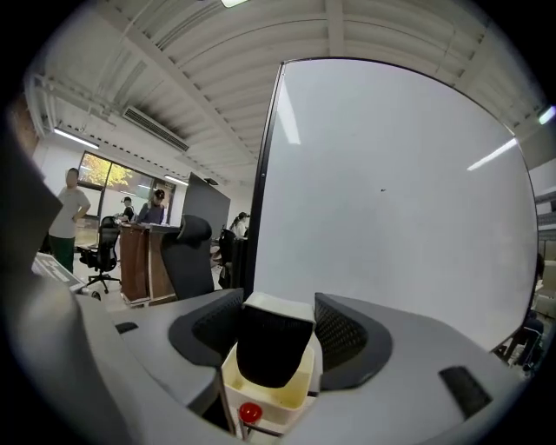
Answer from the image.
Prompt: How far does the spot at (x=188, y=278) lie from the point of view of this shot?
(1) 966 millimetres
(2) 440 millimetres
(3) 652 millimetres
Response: (3) 652 millimetres

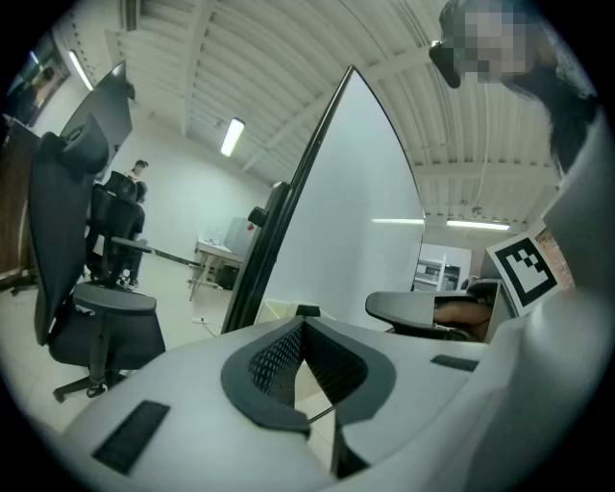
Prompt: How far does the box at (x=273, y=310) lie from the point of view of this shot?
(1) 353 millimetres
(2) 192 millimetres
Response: (2) 192 millimetres

